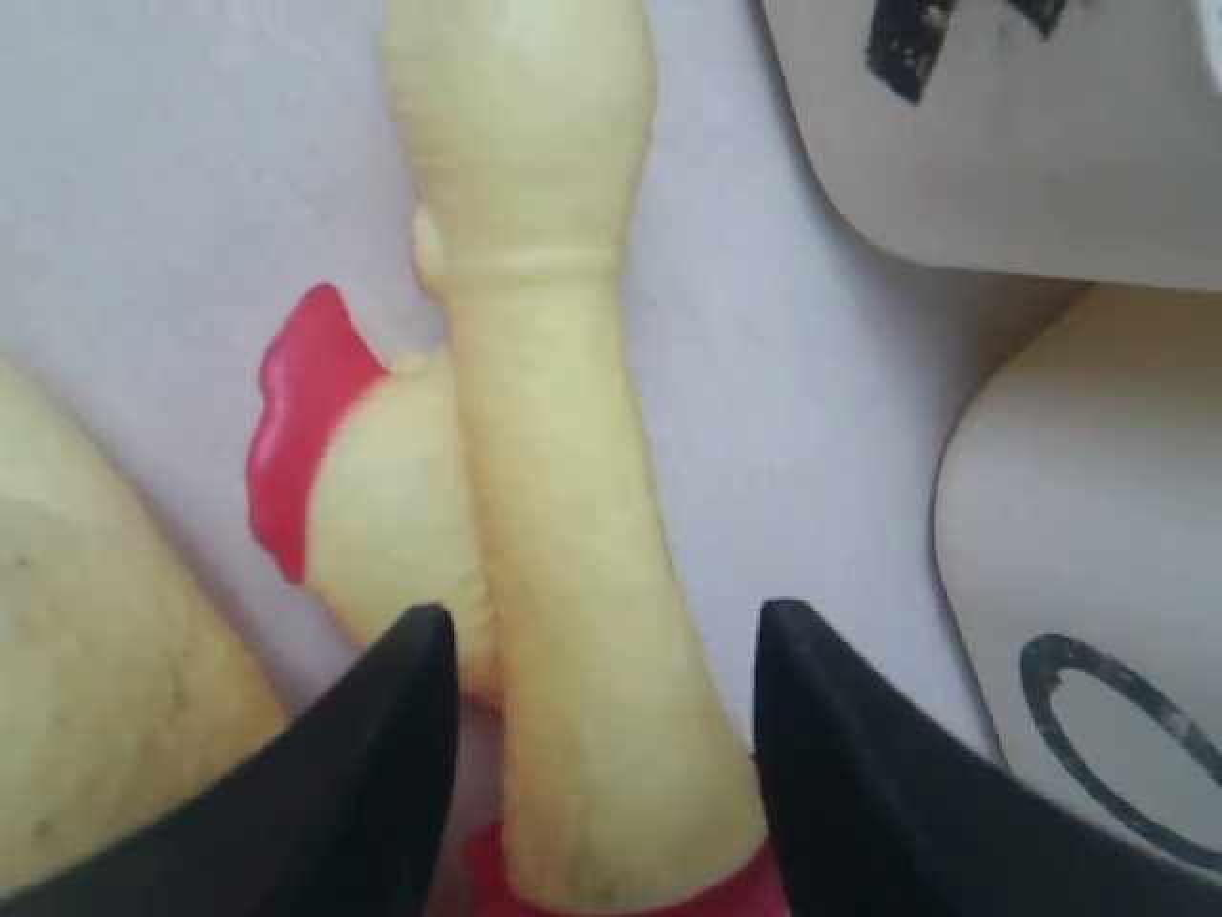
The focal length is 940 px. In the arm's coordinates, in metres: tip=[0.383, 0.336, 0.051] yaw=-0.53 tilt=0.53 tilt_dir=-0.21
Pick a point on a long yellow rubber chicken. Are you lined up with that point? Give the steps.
Long yellow rubber chicken: at (478, 476)
Going straight down, the gripper lands at: (575, 645)
Offset right in the picture ≈ -0.006 m
Offset up in the picture ≈ 0.020 m
Picture right, in the arm's axes = (cos(yaw), sin(yaw)) = (cos(-0.53), sin(-0.53)) = (0.863, -0.506)
Picture up, in the arm's axes = (-sin(yaw), cos(yaw)) = (0.506, 0.863)
Move = offset right * picture right + offset up * picture up = -0.006 * (0.863, -0.506) + 0.020 * (0.506, 0.863) = (0.005, 0.020) m
Goal = tip + move = (0.383, 0.336) + (0.005, 0.020) = (0.388, 0.356) m
Length of the move = sqrt(0.005^2 + 0.020^2) = 0.021 m
Lined up (within 0.02 m)? 0.021 >= 0.02, so no
